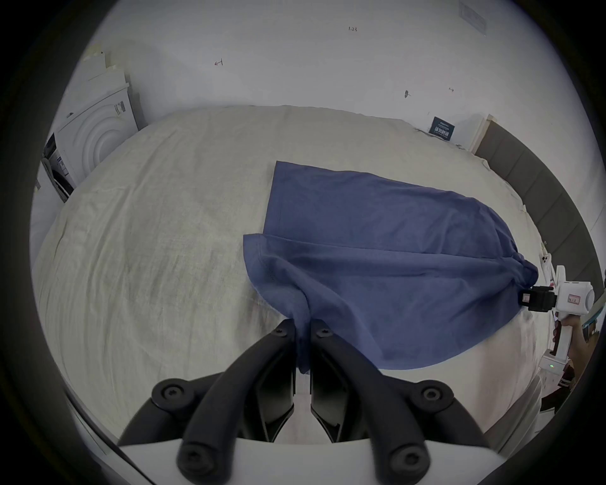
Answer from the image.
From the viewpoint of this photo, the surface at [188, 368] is 12.8cm away.
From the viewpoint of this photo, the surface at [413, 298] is 18.5cm away.
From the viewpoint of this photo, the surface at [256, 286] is 17.5cm away.
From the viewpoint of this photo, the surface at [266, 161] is 32.5cm away.
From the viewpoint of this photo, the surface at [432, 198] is 31.0cm away.
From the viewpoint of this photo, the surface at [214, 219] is 23.5cm away.
